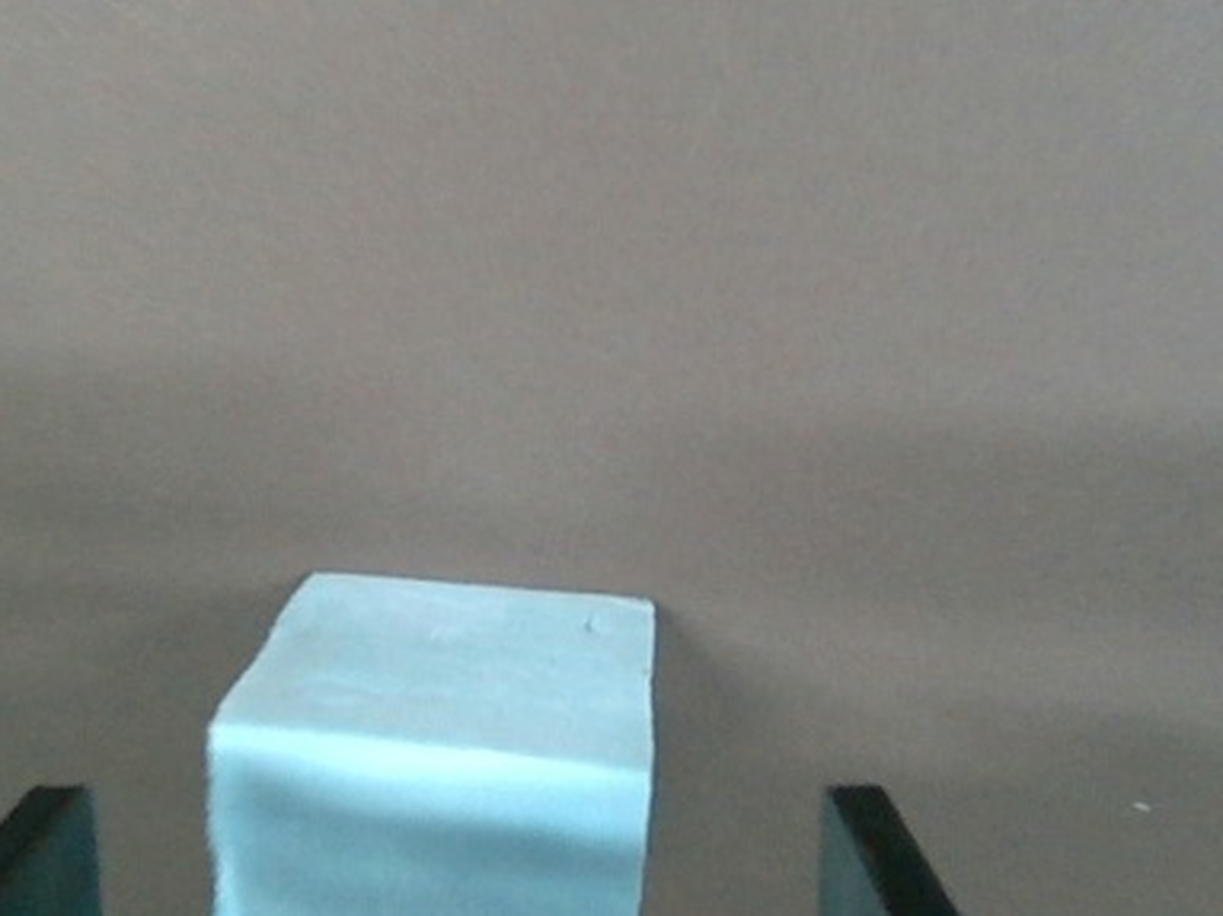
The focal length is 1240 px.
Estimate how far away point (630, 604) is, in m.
0.214
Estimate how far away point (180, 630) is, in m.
0.219
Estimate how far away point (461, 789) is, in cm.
16.6
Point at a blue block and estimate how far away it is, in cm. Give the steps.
Position in the image: (426, 748)
Edges: (210, 831), (643, 866)
Apparent size = sqrt((643 - 210)^2 + (866 - 831)^2) = 434 px
Actual size ≈ 6.0 cm
Distance from the camera = focal length * actual size / apparent size = 1240 * 6.0 / 434 = 17.1 cm
